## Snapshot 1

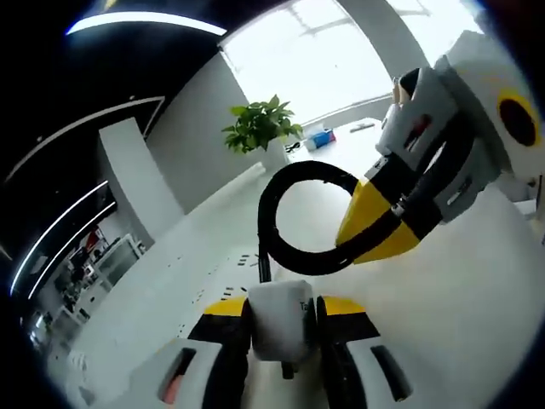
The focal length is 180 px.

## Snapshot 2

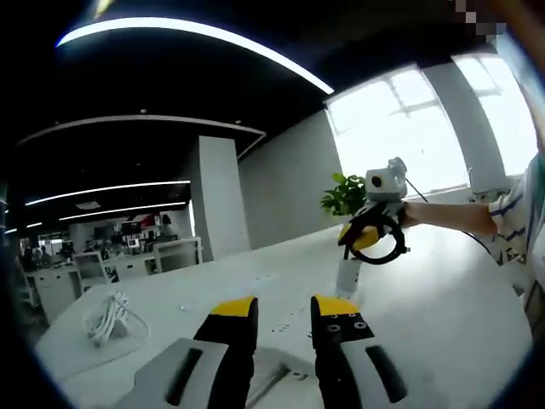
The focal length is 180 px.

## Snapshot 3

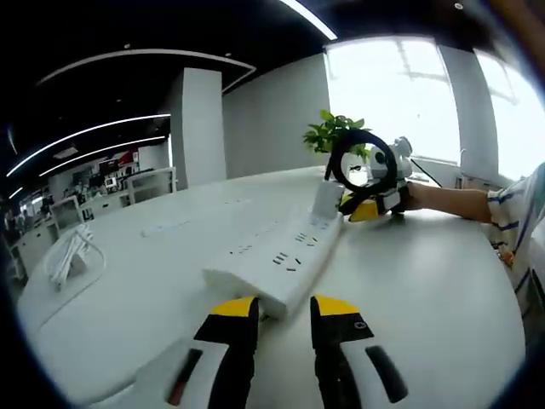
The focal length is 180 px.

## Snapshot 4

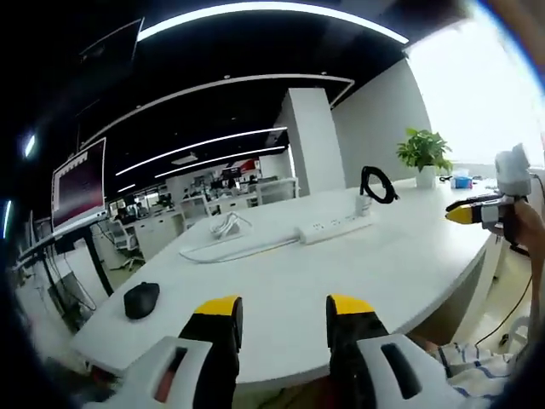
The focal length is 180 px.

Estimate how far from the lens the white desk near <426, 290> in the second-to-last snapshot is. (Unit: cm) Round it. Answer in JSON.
{"estimate_cm": 11}
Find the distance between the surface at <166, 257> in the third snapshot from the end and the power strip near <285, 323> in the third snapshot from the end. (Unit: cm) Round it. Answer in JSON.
{"estimate_cm": 142}
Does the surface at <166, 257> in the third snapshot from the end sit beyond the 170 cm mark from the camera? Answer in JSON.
{"estimate": false}
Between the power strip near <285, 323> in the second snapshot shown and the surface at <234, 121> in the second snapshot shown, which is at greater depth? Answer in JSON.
{"estimate": "surface at <234, 121> in the second snapshot shown"}
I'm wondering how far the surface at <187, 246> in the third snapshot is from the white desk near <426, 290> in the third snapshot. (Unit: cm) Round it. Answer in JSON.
{"estimate_cm": 28}
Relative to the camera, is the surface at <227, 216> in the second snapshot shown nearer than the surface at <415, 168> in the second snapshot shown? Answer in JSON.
{"estimate": false}
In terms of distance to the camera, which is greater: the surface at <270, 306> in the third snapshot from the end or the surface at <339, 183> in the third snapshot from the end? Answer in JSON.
{"estimate": "surface at <339, 183> in the third snapshot from the end"}
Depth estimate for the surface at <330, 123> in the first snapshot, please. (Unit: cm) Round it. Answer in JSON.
{"estimate_cm": 192}
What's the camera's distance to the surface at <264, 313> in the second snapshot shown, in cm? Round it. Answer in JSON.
{"estimate_cm": 28}
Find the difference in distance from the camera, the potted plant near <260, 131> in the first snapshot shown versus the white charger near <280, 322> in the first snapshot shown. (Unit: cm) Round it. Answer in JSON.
{"estimate_cm": 63}
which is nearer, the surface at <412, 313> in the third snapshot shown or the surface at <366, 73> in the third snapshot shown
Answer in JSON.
{"estimate": "surface at <412, 313> in the third snapshot shown"}
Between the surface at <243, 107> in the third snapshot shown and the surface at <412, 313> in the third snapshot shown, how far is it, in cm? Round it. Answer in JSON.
{"estimate_cm": 361}
